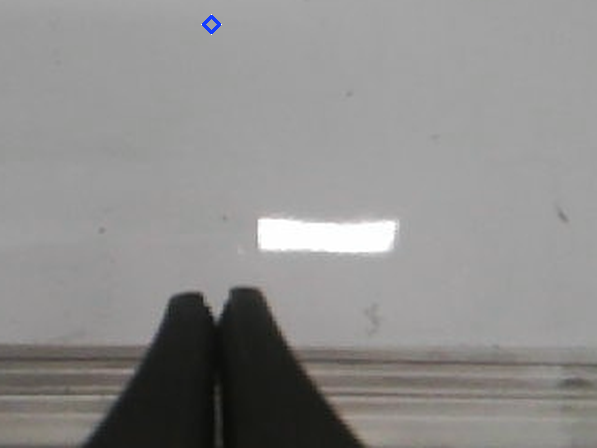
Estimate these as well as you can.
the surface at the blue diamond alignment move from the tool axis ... 0.1 cm left, then 2.8 cm up
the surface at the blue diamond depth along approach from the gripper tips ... 6.5 cm
